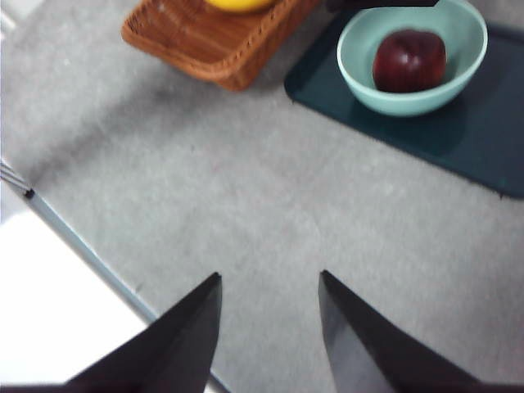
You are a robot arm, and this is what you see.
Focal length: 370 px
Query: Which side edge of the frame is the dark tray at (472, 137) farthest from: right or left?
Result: Left.
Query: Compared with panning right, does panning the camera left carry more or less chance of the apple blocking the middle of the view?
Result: Less.
